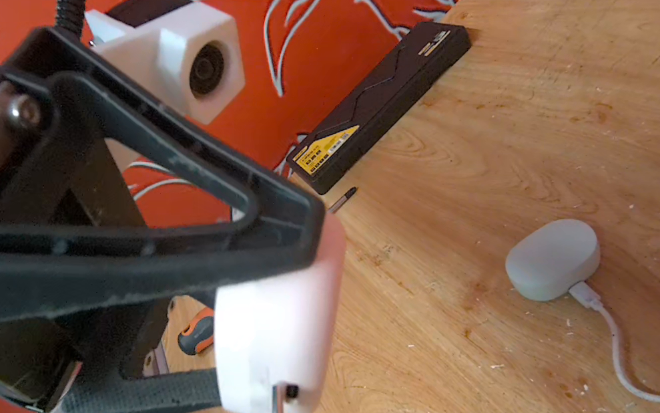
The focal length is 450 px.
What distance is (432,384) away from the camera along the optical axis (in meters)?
0.34

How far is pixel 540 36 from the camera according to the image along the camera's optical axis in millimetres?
523

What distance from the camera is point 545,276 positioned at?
1.051ft

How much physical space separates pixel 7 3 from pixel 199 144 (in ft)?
1.63

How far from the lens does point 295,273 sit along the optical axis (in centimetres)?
9.2

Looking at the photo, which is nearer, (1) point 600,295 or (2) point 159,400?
(2) point 159,400

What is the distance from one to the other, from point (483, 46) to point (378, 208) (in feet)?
0.77

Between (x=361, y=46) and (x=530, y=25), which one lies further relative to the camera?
(x=361, y=46)

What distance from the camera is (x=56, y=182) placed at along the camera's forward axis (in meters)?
0.10

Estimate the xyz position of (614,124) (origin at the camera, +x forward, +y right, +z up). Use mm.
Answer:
(400, 230, 60)

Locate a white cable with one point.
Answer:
(618,357)

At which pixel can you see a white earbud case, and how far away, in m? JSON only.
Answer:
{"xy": [274, 331], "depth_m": 0.092}

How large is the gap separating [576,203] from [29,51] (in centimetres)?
37.6

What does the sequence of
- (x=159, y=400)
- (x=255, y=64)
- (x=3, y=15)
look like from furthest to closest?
(x=255, y=64) > (x=3, y=15) > (x=159, y=400)

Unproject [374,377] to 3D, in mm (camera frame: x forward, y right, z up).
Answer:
(362, 34, -130)

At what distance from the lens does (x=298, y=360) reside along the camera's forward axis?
94 millimetres

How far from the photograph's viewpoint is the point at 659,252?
316 millimetres

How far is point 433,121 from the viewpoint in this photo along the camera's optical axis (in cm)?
52.9

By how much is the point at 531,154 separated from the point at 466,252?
0.346 feet
